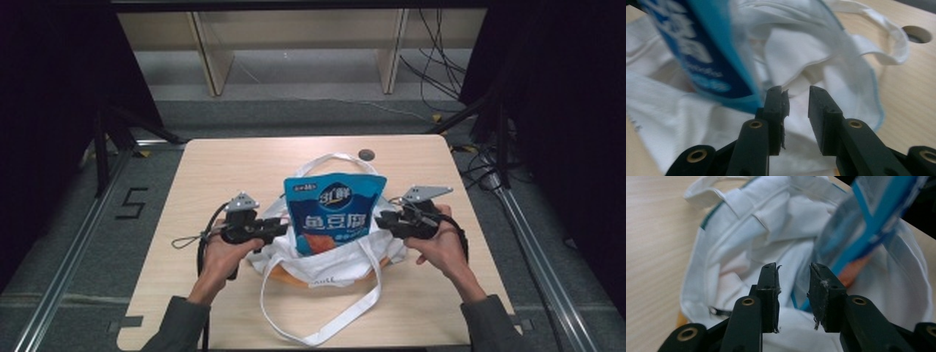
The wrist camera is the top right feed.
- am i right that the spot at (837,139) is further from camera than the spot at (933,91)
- No
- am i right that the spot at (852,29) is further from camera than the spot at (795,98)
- Yes
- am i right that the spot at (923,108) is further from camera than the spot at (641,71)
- No
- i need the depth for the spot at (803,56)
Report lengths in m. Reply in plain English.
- That's 0.244 m.
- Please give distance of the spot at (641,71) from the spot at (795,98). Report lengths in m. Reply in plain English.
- Approximately 0.262 m.
